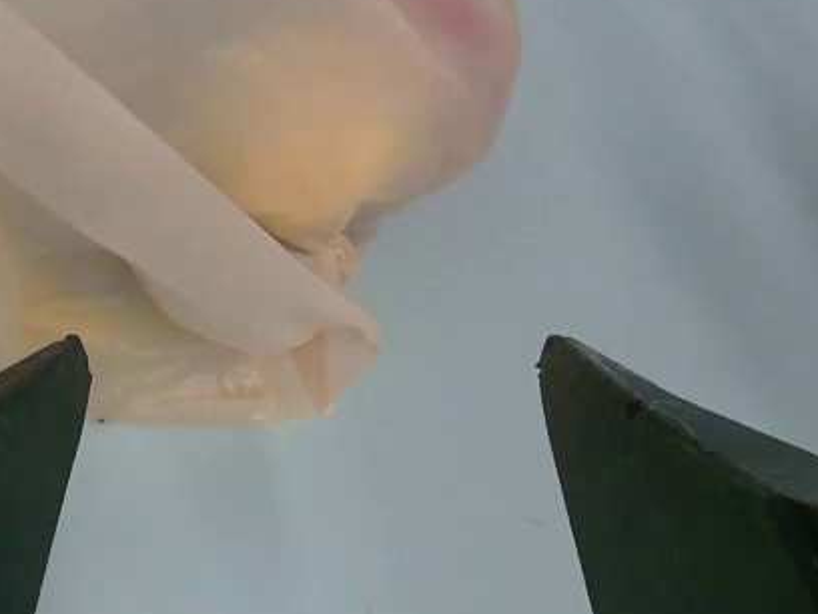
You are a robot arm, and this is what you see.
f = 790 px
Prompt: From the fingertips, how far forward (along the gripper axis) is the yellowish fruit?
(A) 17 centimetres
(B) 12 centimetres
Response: (B)

